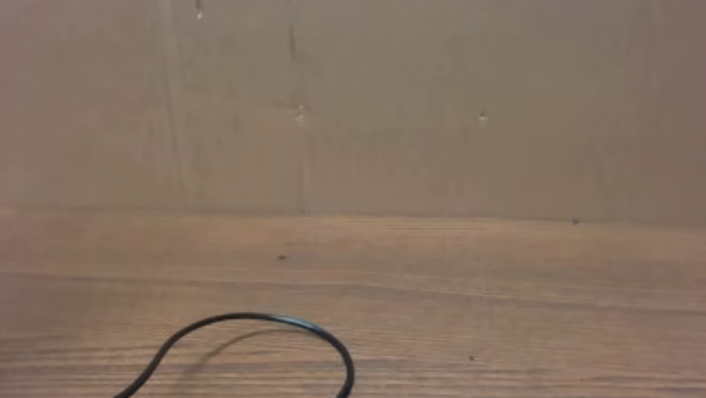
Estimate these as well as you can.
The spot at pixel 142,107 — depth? I'd estimate 64.7 centimetres.
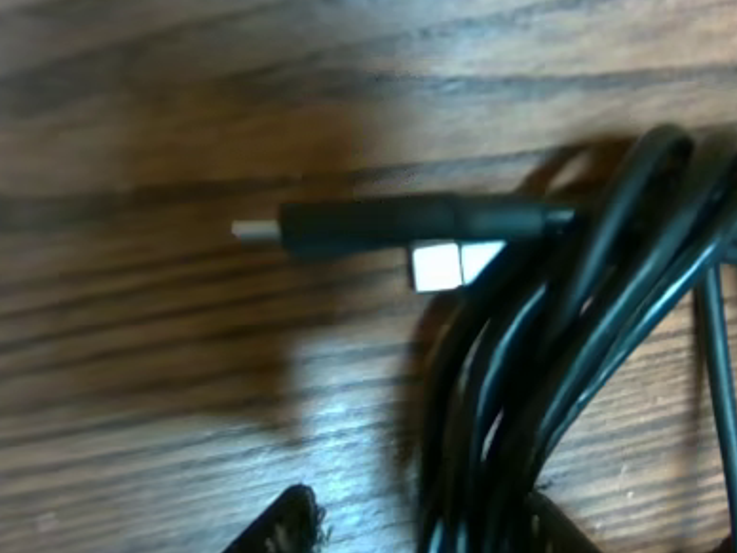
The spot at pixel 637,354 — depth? I'd estimate 11.0 centimetres.
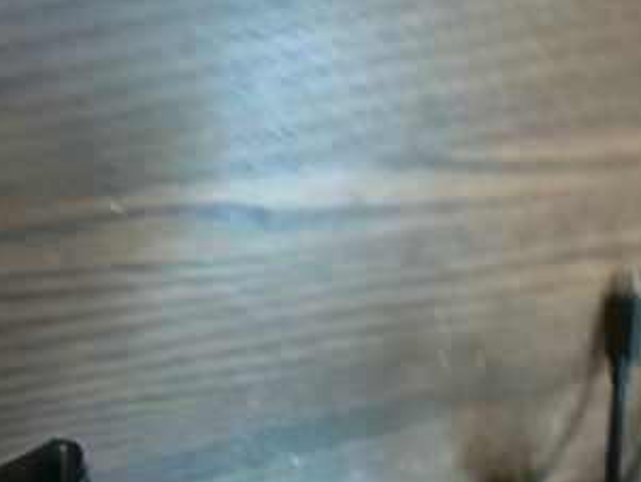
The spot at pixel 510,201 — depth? I'd estimate 21.3 centimetres.
